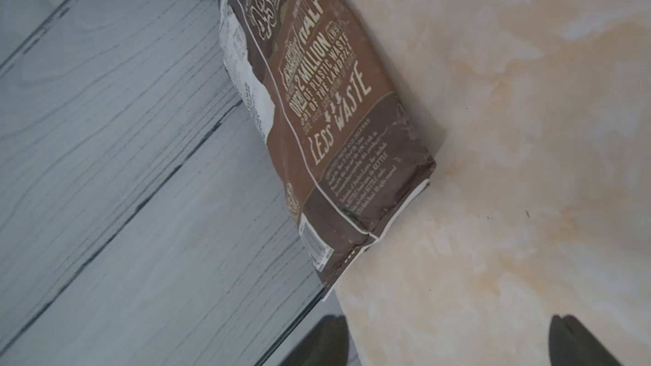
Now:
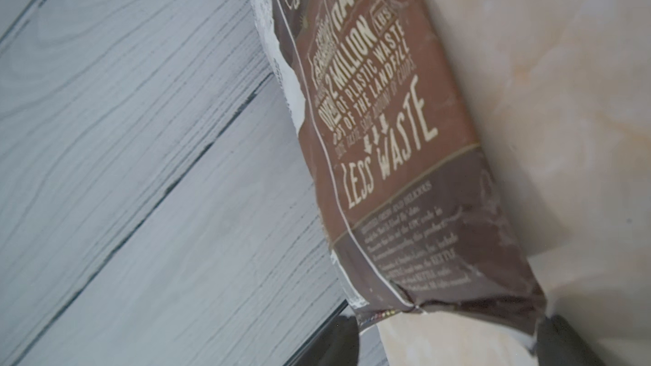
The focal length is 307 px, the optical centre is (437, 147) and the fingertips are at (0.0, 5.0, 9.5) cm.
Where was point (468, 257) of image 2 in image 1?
[393, 153]
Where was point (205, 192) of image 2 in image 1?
[175, 208]
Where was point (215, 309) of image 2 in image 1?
[184, 316]
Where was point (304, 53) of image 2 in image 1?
[276, 68]
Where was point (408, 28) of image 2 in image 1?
[350, 35]
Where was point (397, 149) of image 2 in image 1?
[348, 108]
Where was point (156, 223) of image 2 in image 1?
[127, 236]
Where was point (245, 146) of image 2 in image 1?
[211, 167]
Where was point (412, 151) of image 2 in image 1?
[357, 105]
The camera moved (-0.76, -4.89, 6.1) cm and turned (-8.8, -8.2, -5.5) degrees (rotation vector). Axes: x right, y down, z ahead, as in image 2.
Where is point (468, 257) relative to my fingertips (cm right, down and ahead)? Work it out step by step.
In image 1: (393, 153)
Lens distortion: small
Without the rotation = (393, 153) rotated by (8.8, 8.2, 5.5) degrees = (439, 104)
Disparity in y = 104 - 257 = -153 px
Pixels from centre = 104 - 147 = -43 px
Depth = (focal length * move down - pixels from centre * move ahead) / disparity = (307 * (-4.89) - (-43) * 6.1) / (-153) = (-1501.23 - (-262.3)) / (-153) = -1238.93 / (-153) = 8.1 cm
Right of the camera ~ 0.8 cm
Down from the camera ~ 2.7 cm
From the fingertips = (right, down, depth) - fingertips = (0.8, 2.7, 8.1) - (0.0, 5.0, 9.5) = (0.8, -2.3, -1.4) cm
Between the fingers? no
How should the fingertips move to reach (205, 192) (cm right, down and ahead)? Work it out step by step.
In image 1: (175, 208)
Lens distortion: small
Without the rotation = (175, 208) rotated by (8.8, 8.2, 5.5) degrees = (244, 136)
Disparity in y = 136 - 192 = -56 px
Pixels from centre = 136 - 147 = -11 px
Depth = (focal length * move down - pixels from centre * move ahead) / disparity = (307 * (-4.89) - (-11) * 6.1) / (-56) = (-1501.23 - (-67.1)) / (-56) = -1434.13 / (-56) = 25.6 cm
Right of the camera ~ -19.5 cm
Down from the camera ~ 3.5 cm
From the fingertips = (right, down, depth) - fingertips = (-19.5, 3.5, 25.6) - (0.0, 5.0, 9.5) = (-19.5, -1.5, 16.1) cm
Between the fingers? no
